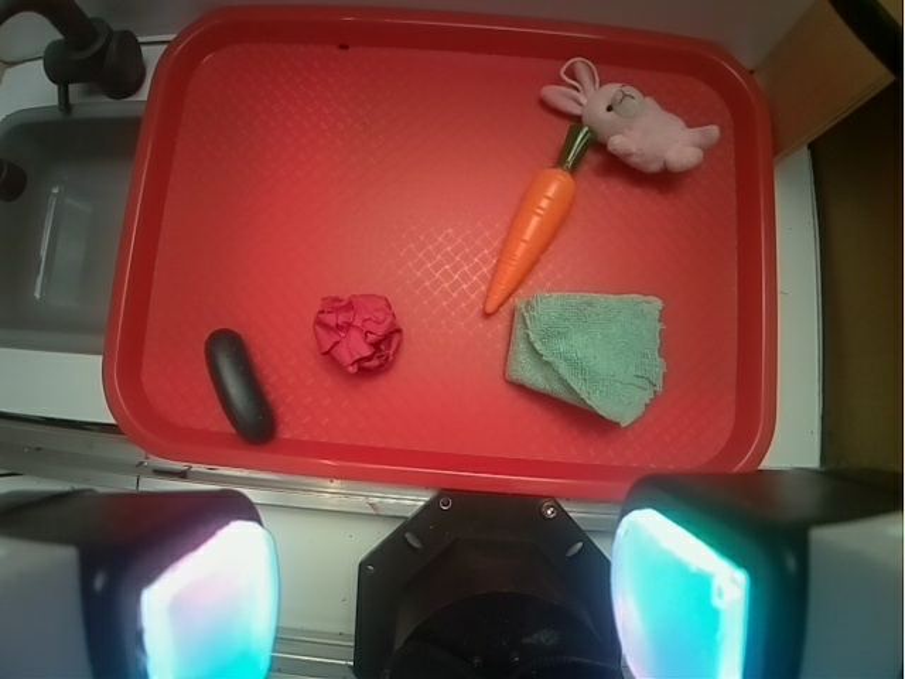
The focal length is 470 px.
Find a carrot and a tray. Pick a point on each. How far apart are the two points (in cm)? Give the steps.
Carrot: at (532, 236), depth ≈ 27.8 cm
Tray: at (283, 128), depth ≈ 30.5 cm
Gap across the image ≈ 17.8 cm
Depth gap = 30.5 - 27.8 = 2.7 cm
Straight-line distance = sqrt(gap across the image^2 + depth gap^2) = sqrt(17.8^2 + 2.7^2) = 18.0 cm
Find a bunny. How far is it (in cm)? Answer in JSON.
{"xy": [632, 123], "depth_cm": 27.2}
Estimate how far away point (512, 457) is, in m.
0.280
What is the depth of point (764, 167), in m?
0.281
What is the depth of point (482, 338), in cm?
28.7
